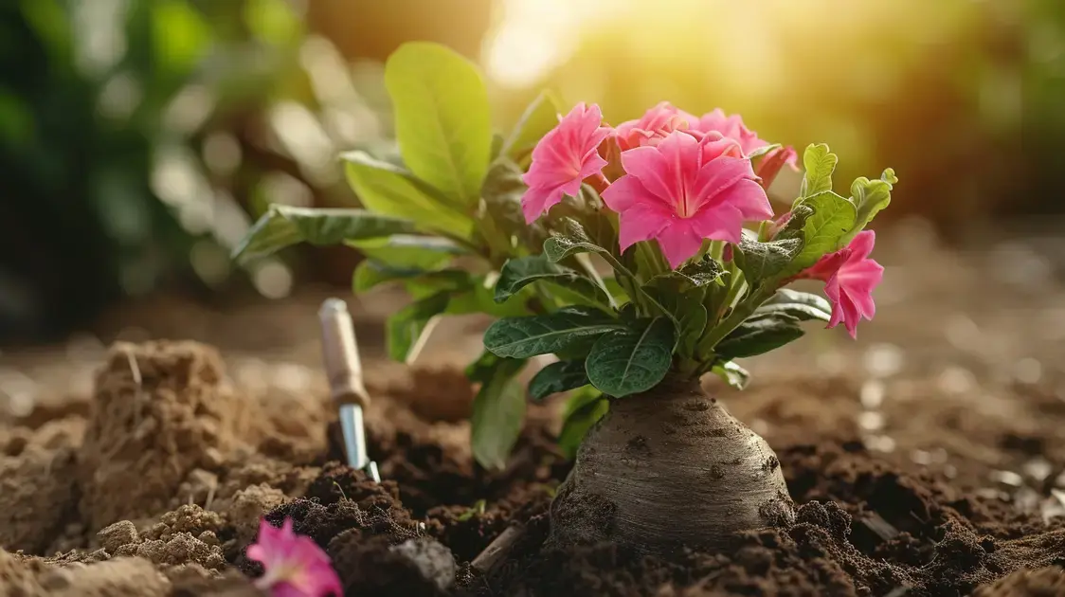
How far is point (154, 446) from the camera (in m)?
0.993
